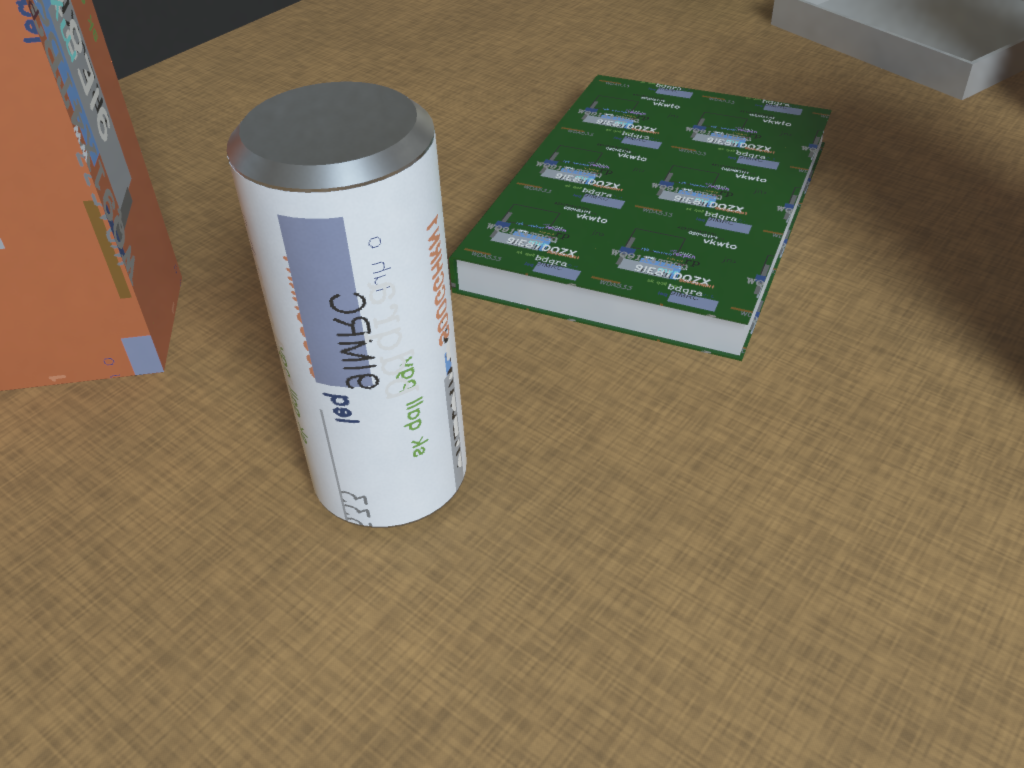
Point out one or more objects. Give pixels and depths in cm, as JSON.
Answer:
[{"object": "can", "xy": [357, 293], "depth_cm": 24.9}]

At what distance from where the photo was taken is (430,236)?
254 millimetres

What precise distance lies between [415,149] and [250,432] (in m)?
0.156

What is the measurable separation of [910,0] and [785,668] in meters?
0.512

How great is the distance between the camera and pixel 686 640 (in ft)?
0.927

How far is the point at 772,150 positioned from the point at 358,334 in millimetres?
274

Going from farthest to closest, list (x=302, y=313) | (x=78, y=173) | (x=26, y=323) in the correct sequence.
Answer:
(x=26, y=323)
(x=78, y=173)
(x=302, y=313)

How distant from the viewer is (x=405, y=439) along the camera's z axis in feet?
0.945

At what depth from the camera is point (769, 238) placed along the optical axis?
40.0 centimetres

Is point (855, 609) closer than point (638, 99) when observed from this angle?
Yes

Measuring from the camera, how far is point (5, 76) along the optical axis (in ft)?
0.965

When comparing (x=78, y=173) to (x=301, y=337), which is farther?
(x=78, y=173)

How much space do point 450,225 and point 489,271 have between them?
62 mm

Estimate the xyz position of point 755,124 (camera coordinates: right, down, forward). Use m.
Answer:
(0.120, -0.128, 0.473)

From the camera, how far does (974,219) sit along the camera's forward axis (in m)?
0.439

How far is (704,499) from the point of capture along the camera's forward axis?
0.322 m

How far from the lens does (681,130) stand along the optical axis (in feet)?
1.547

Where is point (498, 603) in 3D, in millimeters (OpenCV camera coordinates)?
(-4, 67, 294)
